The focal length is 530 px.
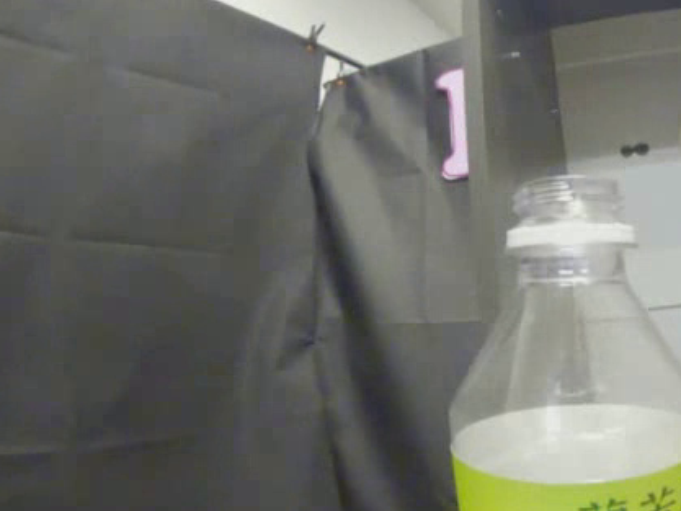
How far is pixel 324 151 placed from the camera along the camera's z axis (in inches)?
13.38

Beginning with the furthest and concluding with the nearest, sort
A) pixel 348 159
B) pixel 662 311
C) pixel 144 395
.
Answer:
pixel 348 159, pixel 144 395, pixel 662 311

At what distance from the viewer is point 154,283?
0.257m

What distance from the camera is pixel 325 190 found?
326 mm

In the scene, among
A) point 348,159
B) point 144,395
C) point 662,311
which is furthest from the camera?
point 348,159

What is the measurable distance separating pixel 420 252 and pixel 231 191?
0.117 meters

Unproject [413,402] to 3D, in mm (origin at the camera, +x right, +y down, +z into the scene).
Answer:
(34, 85, 258)

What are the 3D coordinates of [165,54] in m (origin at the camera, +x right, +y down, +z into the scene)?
(-0.117, -0.128, 0.282)

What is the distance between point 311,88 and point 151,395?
0.251 meters

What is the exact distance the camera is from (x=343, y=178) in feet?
1.062

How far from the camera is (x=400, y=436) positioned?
25.8cm

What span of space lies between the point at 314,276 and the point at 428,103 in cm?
13.9

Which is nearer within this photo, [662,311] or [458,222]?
[662,311]

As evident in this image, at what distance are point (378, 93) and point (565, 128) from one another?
0.207 metres

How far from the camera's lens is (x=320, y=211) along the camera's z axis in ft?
1.067

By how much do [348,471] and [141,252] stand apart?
0.169 metres

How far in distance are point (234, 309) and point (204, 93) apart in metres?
0.141

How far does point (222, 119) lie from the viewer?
0.304 m

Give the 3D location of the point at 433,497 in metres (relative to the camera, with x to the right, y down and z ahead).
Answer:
(0.037, 0.140, 0.242)

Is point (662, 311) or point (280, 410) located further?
point (280, 410)

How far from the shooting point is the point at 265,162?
32.1 centimetres

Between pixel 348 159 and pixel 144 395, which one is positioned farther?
pixel 348 159

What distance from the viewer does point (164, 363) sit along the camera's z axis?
25.0 centimetres
